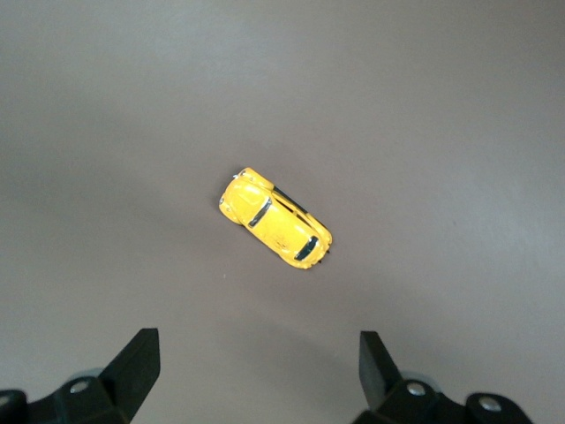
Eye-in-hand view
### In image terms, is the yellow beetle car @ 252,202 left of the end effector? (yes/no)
Yes.

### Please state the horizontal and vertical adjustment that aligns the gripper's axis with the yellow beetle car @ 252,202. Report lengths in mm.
It's 16 mm to the left and 54 mm up in the gripper's frame.

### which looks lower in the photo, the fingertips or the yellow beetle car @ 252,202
The fingertips are lower in the photo.

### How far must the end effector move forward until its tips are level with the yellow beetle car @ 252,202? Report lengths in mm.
About 134 mm along the axis.

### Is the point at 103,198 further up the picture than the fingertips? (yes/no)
Yes.

